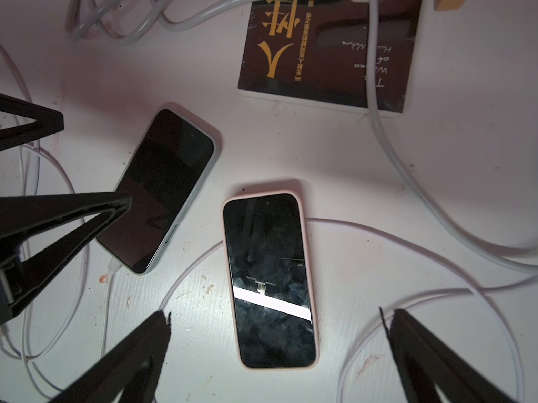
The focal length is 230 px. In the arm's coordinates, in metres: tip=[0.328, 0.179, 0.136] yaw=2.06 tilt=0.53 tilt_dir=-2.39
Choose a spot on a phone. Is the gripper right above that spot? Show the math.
Phone: at (271, 292)
Going straight down, the gripper lands at: (295, 260)
Gap right in the picture ≈ -0.022 m
Gap up in the picture ≈ -0.028 m
Picture right, in the arm's axes = (cos(yaw), sin(yaw)) = (cos(2.06), sin(2.06)) = (-0.470, 0.883)
Picture up, in the arm's axes = (-sin(yaw), cos(yaw)) = (-0.883, -0.470)
Move = gap right × picture right + gap up × picture up = -0.022 × (-0.470, 0.883) + (-0.028) × (-0.883, -0.470) = (0.035, -0.006) m
New position = tip + move = (0.328, 0.179) + (0.035, -0.006) = (0.363, 0.173) m
Distance to move = √(0.035² + (-0.006)²) = 0.036 m
Lined up (within 0.02 m)? 0.036 ≥ 0.02, so no
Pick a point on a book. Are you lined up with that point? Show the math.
Book: at (303, 61)
Going straight down, the gripper lands at: (295, 260)
Gap right in the picture ≈ 0.008 m
Gap up in the picture ≈ 0.164 m
Picture right, in the arm's axes = (cos(yaw), sin(yaw)) = (cos(2.06), sin(2.06)) = (-0.470, 0.883)
Picture up, in the arm's axes = (-sin(yaw), cos(yaw)) = (-0.883, -0.470)
Move = gap right × picture right + gap up × picture up = 0.008 × (-0.470, 0.883) + 0.164 × (-0.883, -0.470) = (-0.149, -0.070) m
New position = tip + move = (0.328, 0.179) + (-0.149, -0.070) = (0.179, 0.109) m
Distance to move = √((-0.149)² + (-0.070)²) = 0.165 m
Lined up (within 0.02 m)? 0.165 ≥ 0.02, so no
